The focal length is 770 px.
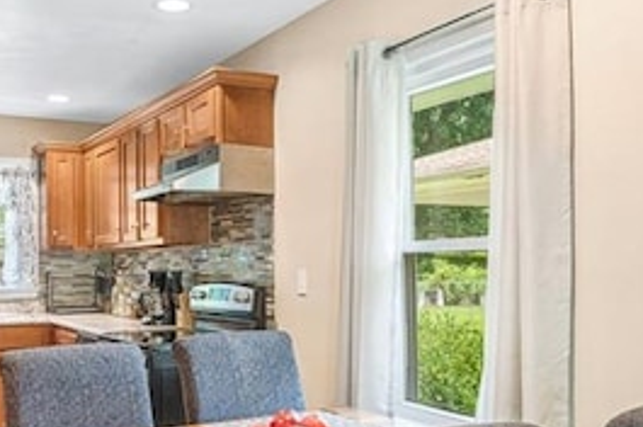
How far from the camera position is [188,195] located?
4229 mm

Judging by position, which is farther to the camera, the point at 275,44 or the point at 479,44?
the point at 275,44

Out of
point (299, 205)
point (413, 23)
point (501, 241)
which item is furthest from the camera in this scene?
point (299, 205)

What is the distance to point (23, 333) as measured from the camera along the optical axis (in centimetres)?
494

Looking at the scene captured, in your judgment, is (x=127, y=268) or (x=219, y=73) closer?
(x=219, y=73)

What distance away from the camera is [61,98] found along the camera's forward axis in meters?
5.22

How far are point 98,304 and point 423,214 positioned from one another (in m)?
3.63

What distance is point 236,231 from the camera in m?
4.42

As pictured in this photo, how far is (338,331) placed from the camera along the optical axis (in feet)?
11.0

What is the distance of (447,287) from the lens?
3.10m

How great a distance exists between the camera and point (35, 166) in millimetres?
5801

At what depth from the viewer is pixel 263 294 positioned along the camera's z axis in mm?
4012

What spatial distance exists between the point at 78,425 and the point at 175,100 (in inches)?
97.1

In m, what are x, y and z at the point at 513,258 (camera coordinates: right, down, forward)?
(0.59, 0.15, 2.52)

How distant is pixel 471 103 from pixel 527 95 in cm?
51

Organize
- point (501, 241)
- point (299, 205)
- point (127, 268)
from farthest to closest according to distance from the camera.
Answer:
1. point (127, 268)
2. point (299, 205)
3. point (501, 241)

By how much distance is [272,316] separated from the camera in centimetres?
397

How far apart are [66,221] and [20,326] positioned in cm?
95

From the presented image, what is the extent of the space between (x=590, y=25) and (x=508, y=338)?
0.96 meters

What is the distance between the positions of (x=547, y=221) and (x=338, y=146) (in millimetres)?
1285

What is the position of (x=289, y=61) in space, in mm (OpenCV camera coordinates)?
(-172, -736, 3911)

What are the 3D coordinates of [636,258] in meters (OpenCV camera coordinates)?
(0.86, 0.14, 2.26)

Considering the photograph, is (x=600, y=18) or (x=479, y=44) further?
(x=479, y=44)
